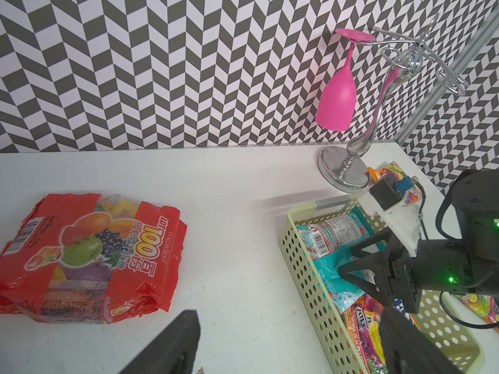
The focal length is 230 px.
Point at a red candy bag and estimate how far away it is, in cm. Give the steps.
Location: (88, 263)
Endpoints: (67, 322), (73, 194)
Apparent size = sqrt((73 - 67)^2 + (322 - 194)^2) = 128 px
Real size ≈ 15.8 cm
Distance = focal length * real size / apparent size = 230 * 15.8 / 128 = 28.4 cm
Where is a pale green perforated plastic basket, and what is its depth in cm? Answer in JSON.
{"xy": [452, 337], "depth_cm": 35.9}
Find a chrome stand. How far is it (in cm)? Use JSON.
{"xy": [344, 169], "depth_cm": 61.4}
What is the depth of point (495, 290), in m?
0.23
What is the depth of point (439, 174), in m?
0.84
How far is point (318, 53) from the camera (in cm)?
47.9
